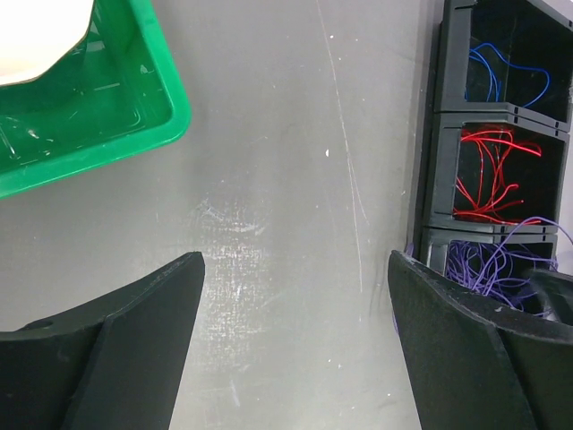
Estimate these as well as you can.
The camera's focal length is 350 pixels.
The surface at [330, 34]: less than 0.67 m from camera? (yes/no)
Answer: yes
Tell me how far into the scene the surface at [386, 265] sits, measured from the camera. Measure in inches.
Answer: 15.2 in
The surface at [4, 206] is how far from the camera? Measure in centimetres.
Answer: 21.4 cm
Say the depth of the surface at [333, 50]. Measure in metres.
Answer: 0.324 m
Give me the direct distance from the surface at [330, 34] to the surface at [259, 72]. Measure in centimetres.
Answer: 8.6 cm
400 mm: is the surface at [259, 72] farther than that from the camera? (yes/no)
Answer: no
